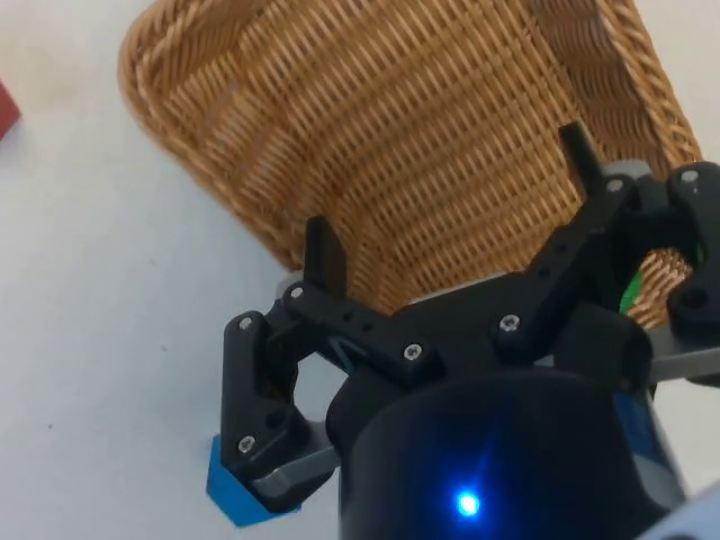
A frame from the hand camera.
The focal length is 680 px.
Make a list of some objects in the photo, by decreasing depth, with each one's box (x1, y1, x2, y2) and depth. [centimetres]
blue block: [206, 435, 285, 526]; 46.1 cm
brown wicker basket: [119, 0, 700, 310]; 34.8 cm
red block: [0, 83, 20, 138]; 33.4 cm

